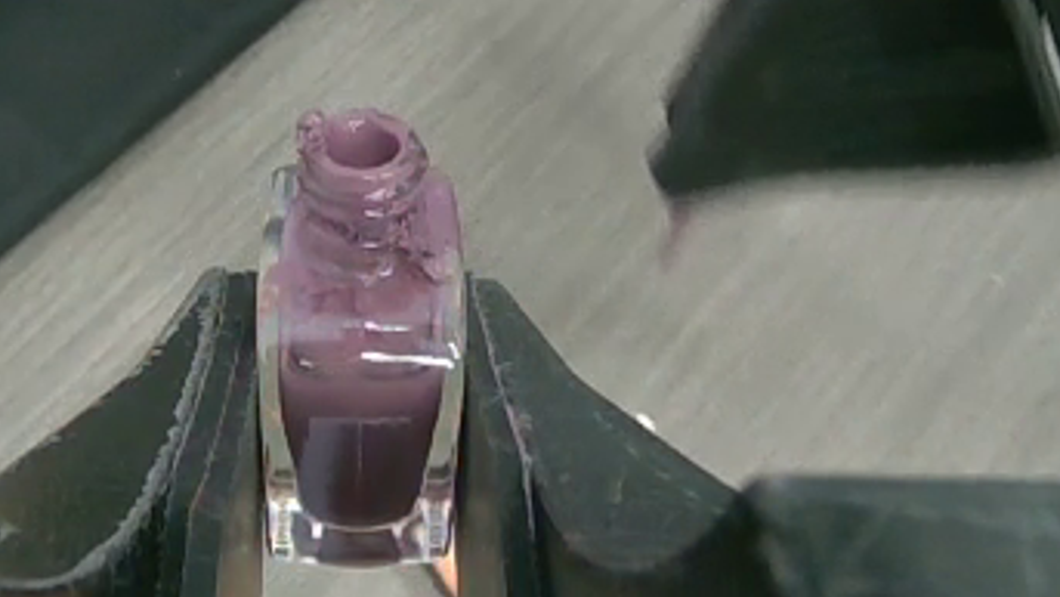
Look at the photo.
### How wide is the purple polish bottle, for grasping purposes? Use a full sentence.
The estimated width of the purple polish bottle is 2 cm.

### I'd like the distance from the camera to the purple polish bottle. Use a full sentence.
Seen from the camera, the purple polish bottle lies at a depth of 11 cm.

